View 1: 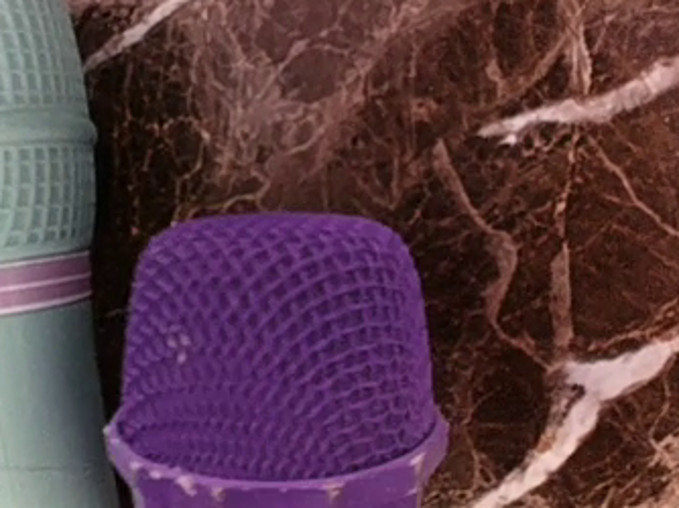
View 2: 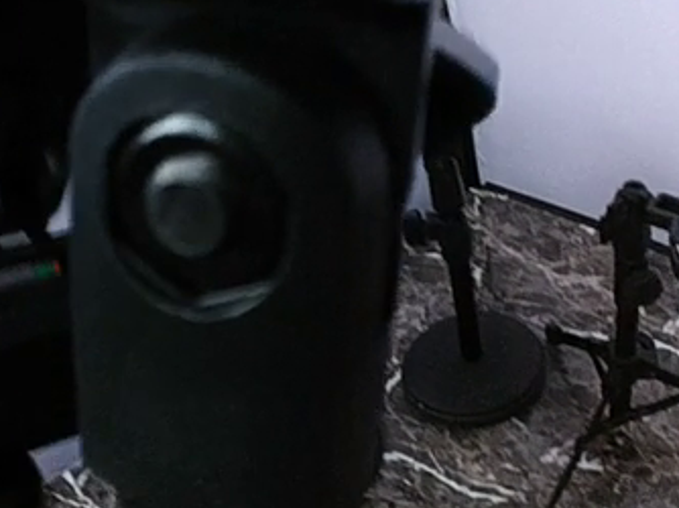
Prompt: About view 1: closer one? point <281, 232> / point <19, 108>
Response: Going with point <281, 232>.

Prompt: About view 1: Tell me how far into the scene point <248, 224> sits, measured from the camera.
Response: 9.0 cm, roughly.

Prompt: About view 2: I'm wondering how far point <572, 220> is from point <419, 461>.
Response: 31.3 cm

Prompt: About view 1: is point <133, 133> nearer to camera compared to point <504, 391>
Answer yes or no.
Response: no

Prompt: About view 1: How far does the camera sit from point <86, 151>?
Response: Estimated at 12.4 cm.

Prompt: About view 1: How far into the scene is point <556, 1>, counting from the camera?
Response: 11.3 cm from the camera.

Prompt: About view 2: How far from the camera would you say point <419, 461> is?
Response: Point <419, 461> sits about 48.5 cm away.

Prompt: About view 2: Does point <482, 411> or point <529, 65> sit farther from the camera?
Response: Point <529, 65> is further.

